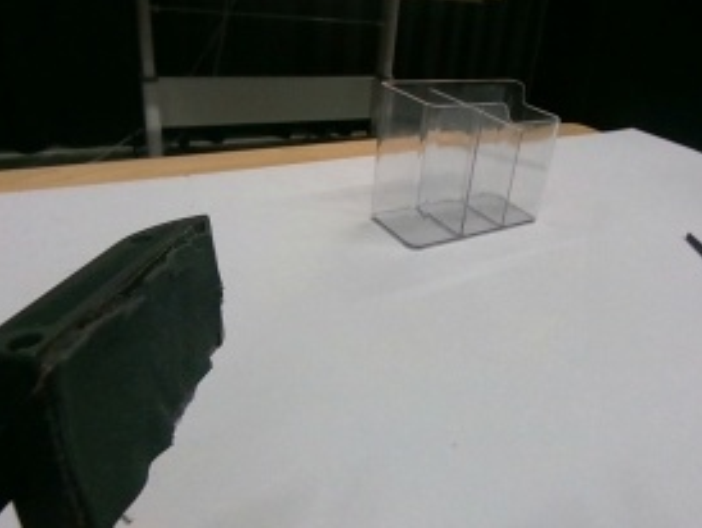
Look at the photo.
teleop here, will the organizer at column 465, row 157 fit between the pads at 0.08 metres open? No.
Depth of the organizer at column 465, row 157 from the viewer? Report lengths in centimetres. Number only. 37.5
